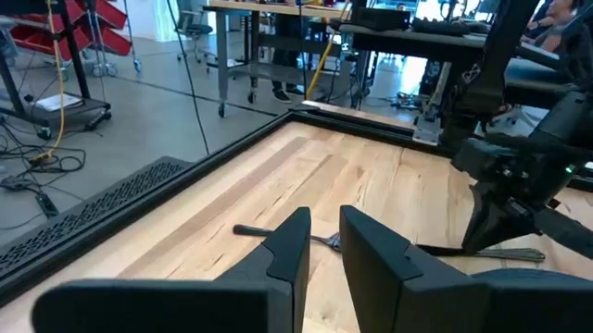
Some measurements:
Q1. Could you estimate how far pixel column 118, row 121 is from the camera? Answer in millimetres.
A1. 2596 mm

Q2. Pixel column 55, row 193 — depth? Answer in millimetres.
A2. 1668 mm

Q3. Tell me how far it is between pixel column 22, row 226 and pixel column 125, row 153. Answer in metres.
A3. 0.821 m

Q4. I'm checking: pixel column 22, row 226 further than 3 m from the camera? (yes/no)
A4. no

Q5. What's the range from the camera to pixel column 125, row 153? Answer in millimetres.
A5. 2144 mm

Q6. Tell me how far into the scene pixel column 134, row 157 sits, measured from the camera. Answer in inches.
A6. 82.3 in

